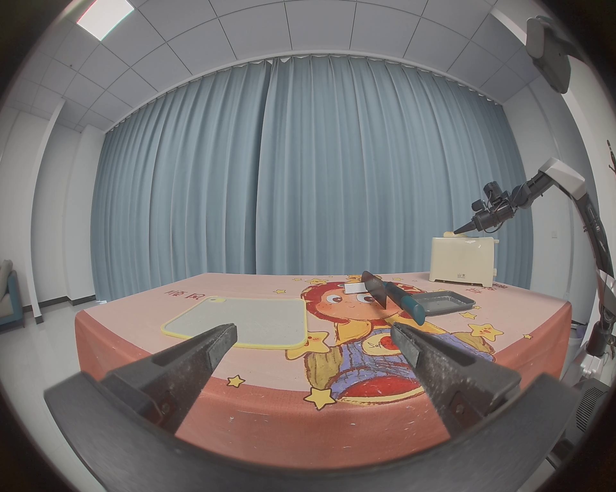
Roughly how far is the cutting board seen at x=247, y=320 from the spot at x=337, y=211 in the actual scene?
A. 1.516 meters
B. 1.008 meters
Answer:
B
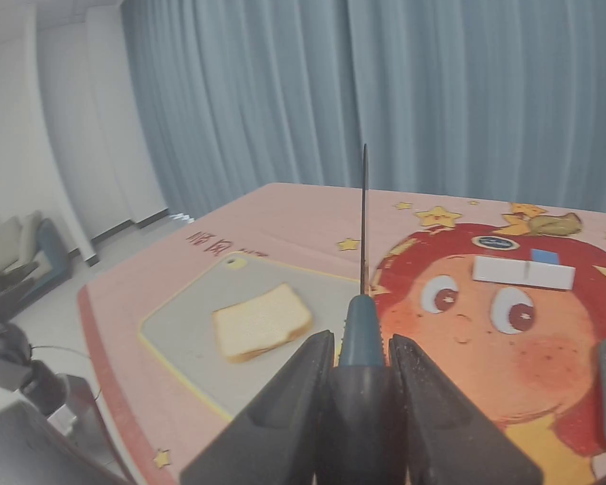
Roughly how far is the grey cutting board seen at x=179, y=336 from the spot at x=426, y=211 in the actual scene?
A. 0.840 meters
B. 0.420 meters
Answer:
B
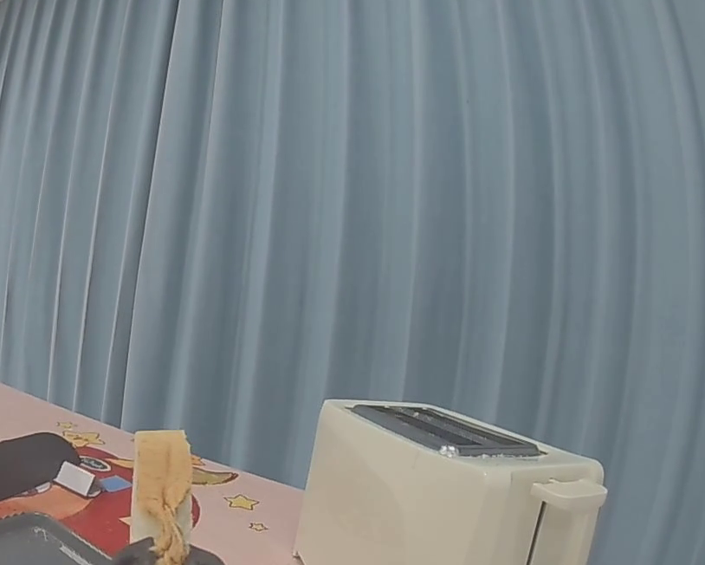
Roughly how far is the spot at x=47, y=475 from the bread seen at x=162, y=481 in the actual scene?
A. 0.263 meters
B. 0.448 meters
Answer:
B
